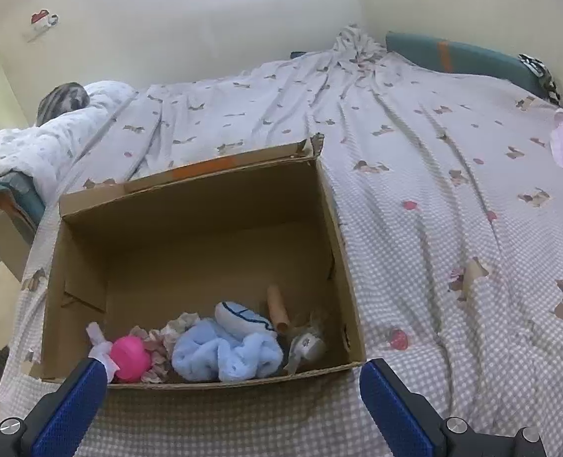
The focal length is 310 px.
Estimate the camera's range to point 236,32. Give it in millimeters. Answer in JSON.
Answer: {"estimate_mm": 1472}
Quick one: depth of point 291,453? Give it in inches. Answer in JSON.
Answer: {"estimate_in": 7.8}
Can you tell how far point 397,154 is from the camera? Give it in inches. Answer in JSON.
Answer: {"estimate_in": 21.7}
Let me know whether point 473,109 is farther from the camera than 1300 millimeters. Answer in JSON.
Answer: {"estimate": false}
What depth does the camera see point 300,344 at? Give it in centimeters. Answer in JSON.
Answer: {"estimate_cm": 25.3}
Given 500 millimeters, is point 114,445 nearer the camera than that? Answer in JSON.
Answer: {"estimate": true}
